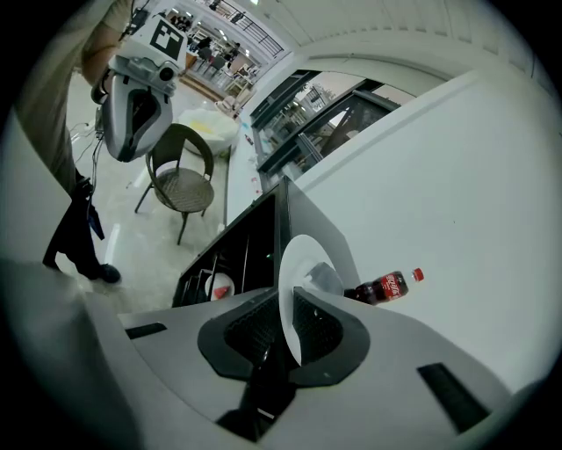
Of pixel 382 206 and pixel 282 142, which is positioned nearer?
pixel 382 206

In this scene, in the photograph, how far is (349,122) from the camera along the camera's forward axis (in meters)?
1.009

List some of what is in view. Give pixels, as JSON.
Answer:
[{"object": "plate", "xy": [293, 259]}]

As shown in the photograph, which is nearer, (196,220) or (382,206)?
(382,206)

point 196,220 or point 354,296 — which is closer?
point 354,296

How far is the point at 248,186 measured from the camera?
136.0 cm

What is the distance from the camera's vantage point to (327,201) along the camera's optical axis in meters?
0.619

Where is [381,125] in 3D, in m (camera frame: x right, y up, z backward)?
(0.476, 0.497, -0.489)

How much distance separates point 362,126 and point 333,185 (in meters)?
0.851

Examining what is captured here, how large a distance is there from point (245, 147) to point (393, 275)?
2184 mm

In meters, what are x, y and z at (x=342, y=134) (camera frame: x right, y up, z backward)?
(0.518, 0.824, -1.038)

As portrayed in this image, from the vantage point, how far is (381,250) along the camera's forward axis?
0.408 metres

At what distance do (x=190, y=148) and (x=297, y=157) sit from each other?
1.323 meters

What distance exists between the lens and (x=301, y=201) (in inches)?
10.97

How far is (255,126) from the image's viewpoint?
8.171 feet

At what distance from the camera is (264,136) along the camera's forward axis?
216.7 cm

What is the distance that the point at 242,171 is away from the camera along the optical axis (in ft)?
4.664

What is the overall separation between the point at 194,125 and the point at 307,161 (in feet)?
5.360
